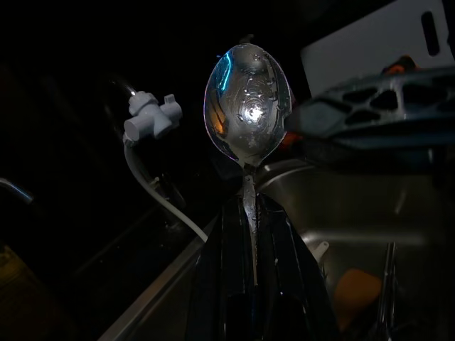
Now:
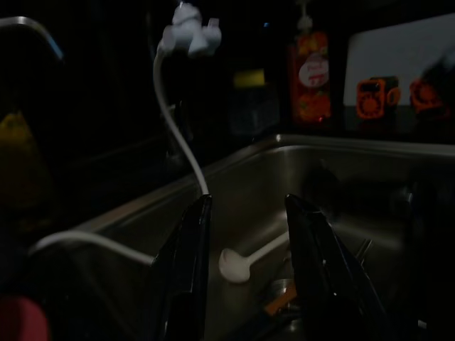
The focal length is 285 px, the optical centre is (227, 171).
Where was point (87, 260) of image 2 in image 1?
out of view
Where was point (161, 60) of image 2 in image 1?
[130, 148]
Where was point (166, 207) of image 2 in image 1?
[181, 283]
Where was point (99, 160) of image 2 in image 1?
[100, 259]
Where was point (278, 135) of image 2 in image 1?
[266, 166]
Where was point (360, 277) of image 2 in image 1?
on the gripper
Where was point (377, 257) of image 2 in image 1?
[404, 258]
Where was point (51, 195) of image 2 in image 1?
[63, 316]
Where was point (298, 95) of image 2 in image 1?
hidden
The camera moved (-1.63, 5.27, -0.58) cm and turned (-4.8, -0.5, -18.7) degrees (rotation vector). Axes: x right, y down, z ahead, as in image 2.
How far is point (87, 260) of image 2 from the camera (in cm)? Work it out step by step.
Match in image 1: out of view, so can't triangulate
Estimated depth: about 37.7 cm
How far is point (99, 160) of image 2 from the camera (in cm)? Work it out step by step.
Match in image 1: (100, 259)
Lens distortion: small
Without the rotation = (100, 259) rotated by (4.8, 0.5, 18.7) degrees = (88, 190)
Disparity in y = 190 - 160 = 30 px
Pixels from centre = 190 - 171 = 19 px
Depth = (focal length * move down - pixels from centre * move ahead) / disparity = (285 * 5.27 - 19 * (-0.58)) / 30 = (1501.95 - (-11.02)) / 30 = 1512.97 / 30 = 50.4 cm
